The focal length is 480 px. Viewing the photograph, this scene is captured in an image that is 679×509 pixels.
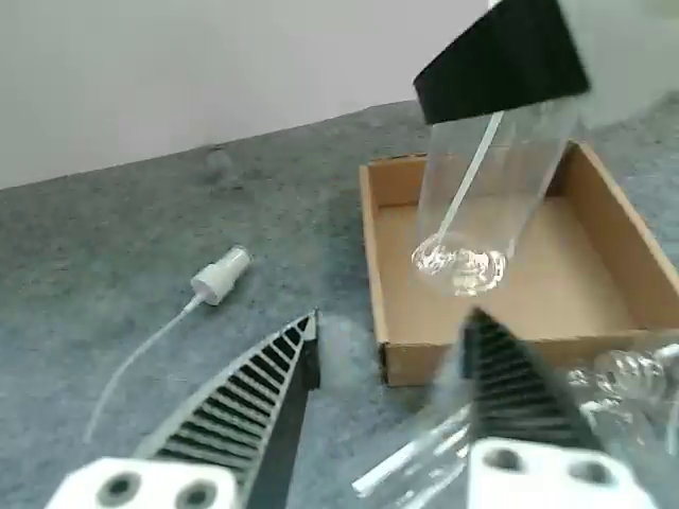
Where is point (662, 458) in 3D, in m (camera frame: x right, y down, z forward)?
(0.150, 0.095, 0.222)

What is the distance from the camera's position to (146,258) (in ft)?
1.165

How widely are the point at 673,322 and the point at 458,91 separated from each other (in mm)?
200

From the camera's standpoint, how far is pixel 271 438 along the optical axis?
91 mm

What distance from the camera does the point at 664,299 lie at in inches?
9.71

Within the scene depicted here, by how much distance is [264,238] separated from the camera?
35.6 centimetres

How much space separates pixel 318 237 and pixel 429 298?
0.097 m

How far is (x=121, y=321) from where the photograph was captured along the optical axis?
314mm

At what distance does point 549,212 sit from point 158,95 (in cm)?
33.0

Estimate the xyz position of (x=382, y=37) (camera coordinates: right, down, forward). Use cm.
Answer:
(3.8, -18.9, 41.8)

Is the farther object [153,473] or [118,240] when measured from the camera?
[118,240]

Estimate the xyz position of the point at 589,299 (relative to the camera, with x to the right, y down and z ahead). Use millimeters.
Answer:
(149, 27, 286)

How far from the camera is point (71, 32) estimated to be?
1.201 feet

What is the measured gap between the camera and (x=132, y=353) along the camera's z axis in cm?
29.6

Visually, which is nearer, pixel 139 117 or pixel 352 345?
pixel 352 345

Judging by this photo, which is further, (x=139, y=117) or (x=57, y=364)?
(x=139, y=117)

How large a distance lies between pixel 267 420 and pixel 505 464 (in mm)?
44

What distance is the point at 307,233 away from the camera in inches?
13.98

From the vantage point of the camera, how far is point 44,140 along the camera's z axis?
419 mm

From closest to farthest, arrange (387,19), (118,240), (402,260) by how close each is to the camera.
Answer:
(402,260) → (118,240) → (387,19)

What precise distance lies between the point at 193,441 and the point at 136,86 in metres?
0.389

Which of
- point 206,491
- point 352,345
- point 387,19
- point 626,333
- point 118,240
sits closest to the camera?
point 206,491

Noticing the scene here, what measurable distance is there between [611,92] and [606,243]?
24.6 cm
